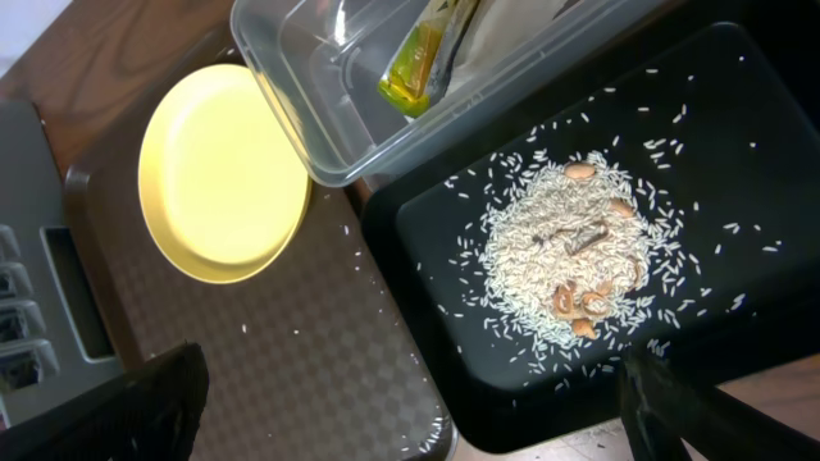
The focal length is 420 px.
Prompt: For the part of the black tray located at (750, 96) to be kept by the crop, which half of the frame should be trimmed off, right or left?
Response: left

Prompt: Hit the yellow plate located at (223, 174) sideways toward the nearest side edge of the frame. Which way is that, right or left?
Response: left

